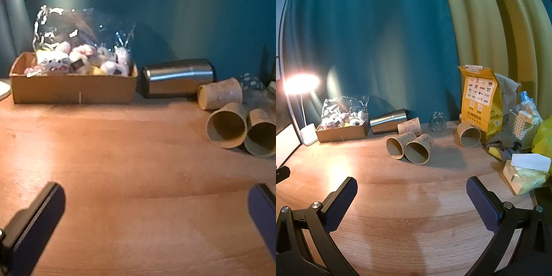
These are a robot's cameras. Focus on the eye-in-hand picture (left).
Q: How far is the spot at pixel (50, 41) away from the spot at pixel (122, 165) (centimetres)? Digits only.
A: 27.9
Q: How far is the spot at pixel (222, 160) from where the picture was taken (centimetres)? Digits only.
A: 37.4
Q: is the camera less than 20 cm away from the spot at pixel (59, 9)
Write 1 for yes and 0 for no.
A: 0
